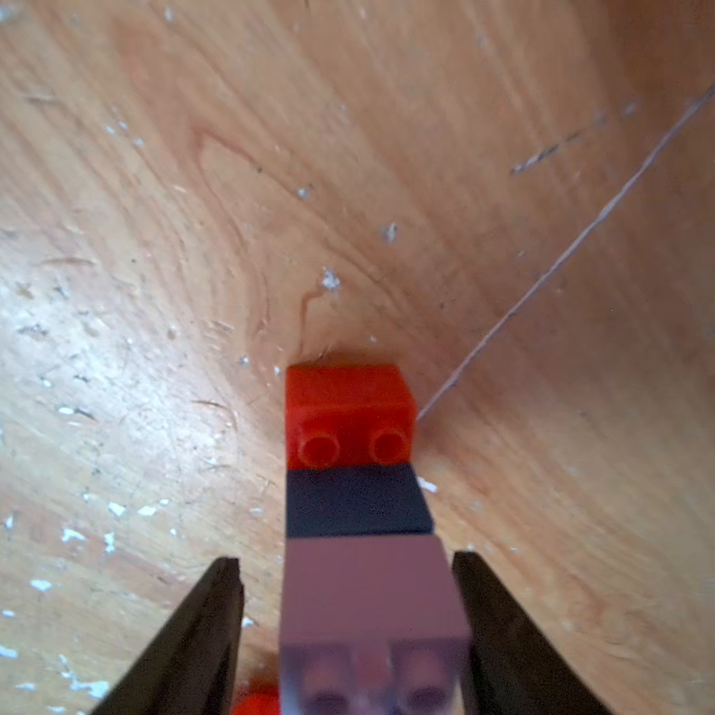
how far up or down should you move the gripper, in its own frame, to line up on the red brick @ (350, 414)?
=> Nudge it 0.04 meters up.
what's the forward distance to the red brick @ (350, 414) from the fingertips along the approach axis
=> 0.01 meters ahead.
